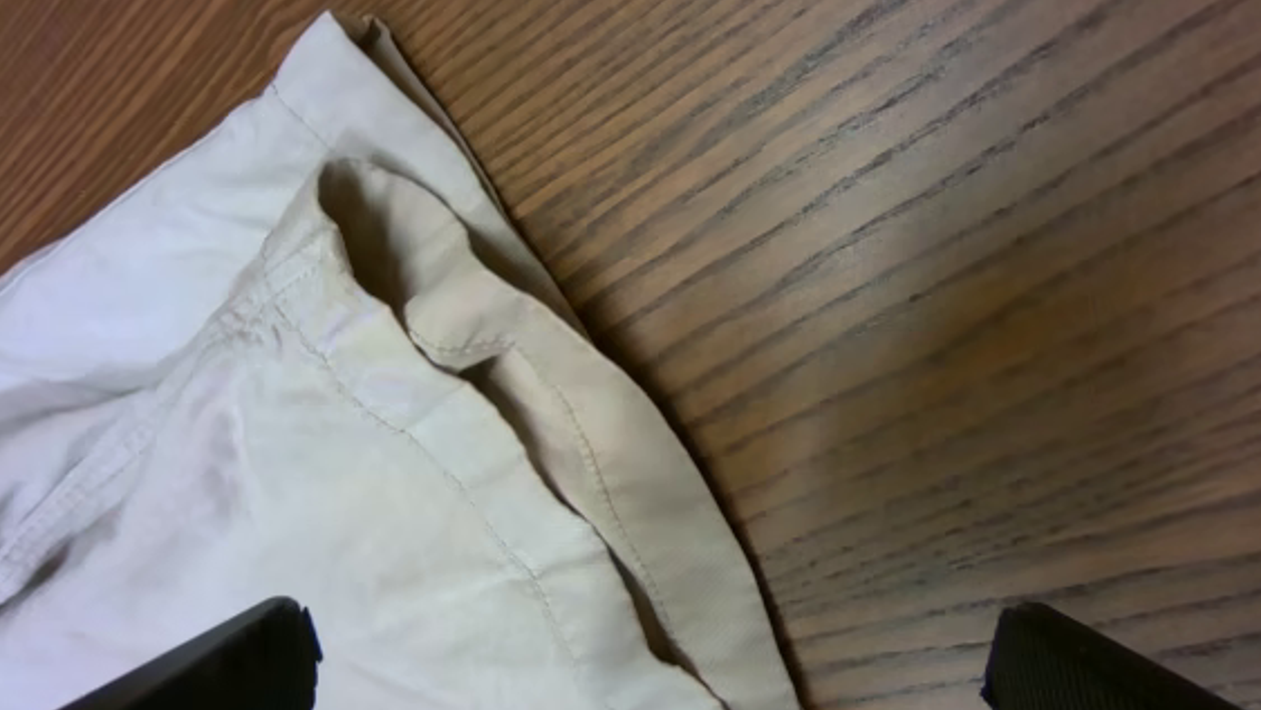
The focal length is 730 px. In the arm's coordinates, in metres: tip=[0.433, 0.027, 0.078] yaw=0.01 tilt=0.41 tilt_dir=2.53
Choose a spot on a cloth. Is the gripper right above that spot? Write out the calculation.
Cloth: at (287, 399)
Spot straight below the gripper: (772, 455)
Gap right in the picture ≈ -0.144 m
Gap up in the picture ≈ 0.003 m
Picture right, in the arm's axes = (cos(yaw), sin(yaw)) = (cos(0.01), sin(0.01)) = (1.000, 0.010)
Picture up, in the arm's axes = (-sin(yaw), cos(yaw)) = (-0.010, 1.000)
Move = gap right * picture right + gap up * picture up = -0.144 * (1.000, 0.010) + 0.003 * (-0.010, 1.000) = (-0.144, 0.002) m
Goal = tip + move = (0.433, 0.027) + (-0.144, 0.002) = (0.289, 0.029) m
Length of the move = sqrt((-0.144)^2 + 0.002^2) = 0.144 m
Lined up (within 0.02 m)? 0.144 >= 0.02, so no
